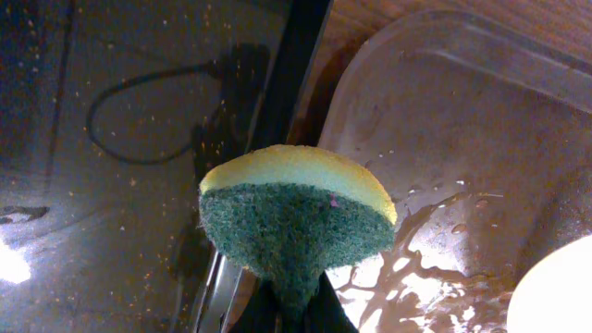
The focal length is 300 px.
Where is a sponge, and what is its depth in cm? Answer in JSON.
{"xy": [299, 214], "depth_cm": 7.5}
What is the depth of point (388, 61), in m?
0.137
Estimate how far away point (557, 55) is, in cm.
14.7
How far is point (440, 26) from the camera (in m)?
0.134
